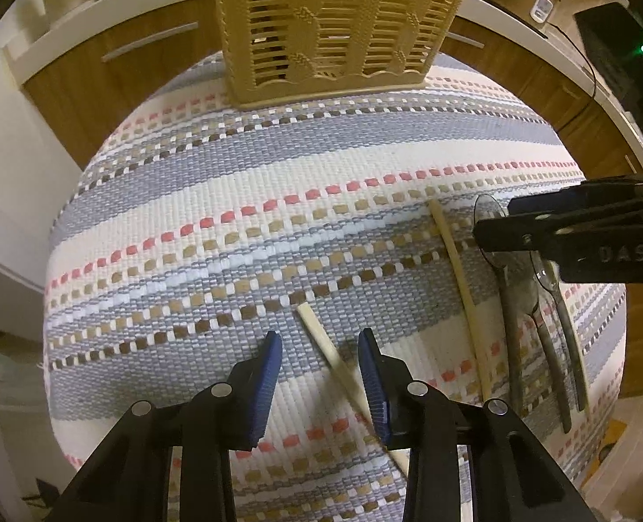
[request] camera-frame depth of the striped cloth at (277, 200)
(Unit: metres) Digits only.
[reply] 0.16
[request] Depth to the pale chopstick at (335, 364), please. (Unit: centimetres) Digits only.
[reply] 13
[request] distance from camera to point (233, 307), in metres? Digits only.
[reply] 0.13
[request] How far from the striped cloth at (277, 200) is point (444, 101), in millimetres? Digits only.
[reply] 198
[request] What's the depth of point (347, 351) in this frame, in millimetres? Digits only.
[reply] 131
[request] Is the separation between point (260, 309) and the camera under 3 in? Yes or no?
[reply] No
